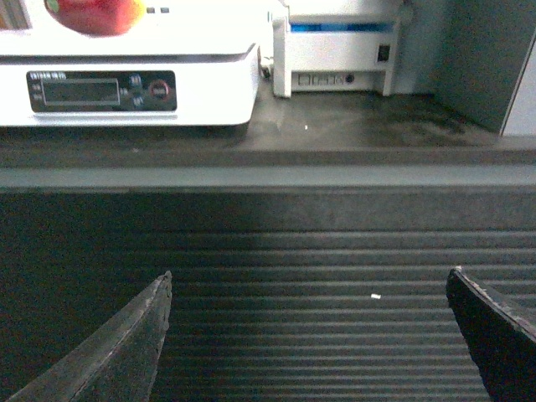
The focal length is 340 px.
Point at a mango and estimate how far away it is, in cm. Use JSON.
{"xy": [95, 15], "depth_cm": 31.8}
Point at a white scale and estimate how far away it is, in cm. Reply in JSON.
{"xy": [210, 68], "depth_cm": 29.4}
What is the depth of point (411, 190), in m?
0.326
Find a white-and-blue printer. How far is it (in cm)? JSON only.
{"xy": [335, 54], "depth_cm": 44.7}
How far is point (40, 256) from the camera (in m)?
0.351
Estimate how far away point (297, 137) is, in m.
0.341
